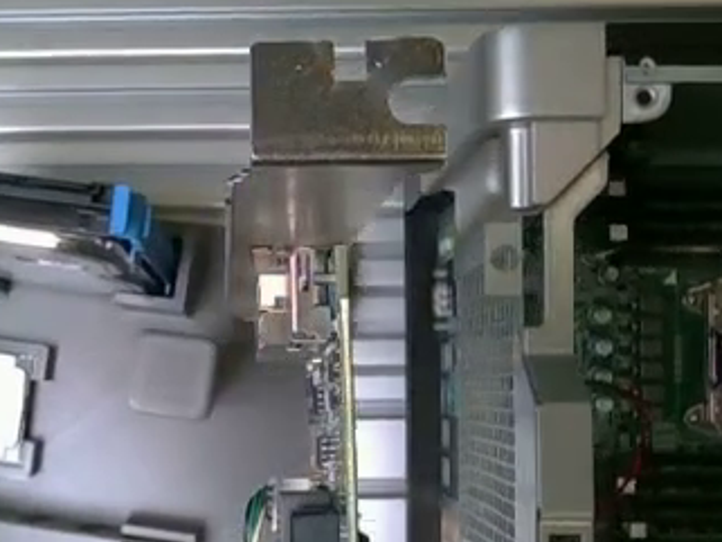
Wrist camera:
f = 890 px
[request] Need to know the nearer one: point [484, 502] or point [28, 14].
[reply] point [484, 502]
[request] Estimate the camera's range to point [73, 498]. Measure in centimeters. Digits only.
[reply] 41
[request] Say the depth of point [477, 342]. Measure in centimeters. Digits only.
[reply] 36
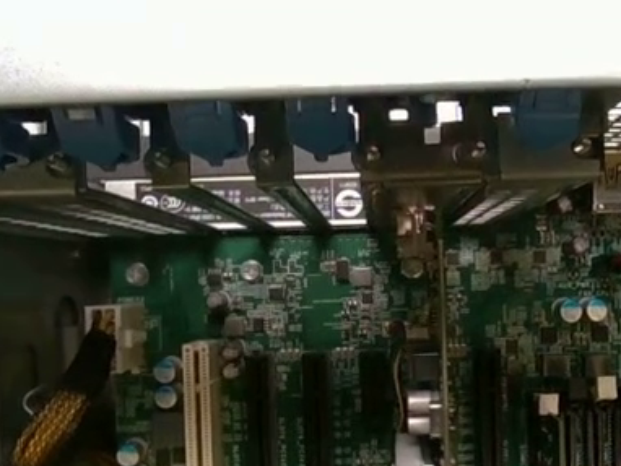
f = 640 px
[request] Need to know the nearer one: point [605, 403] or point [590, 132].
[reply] point [590, 132]
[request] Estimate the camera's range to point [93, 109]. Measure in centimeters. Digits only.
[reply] 12
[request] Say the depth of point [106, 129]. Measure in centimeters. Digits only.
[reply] 12
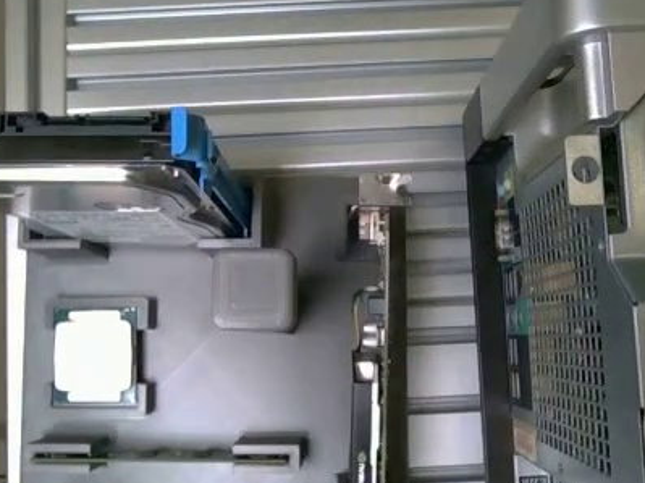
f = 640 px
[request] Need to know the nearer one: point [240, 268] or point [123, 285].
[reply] point [240, 268]
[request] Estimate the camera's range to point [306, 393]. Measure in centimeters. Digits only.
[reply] 35
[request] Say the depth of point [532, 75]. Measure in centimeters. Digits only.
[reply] 24
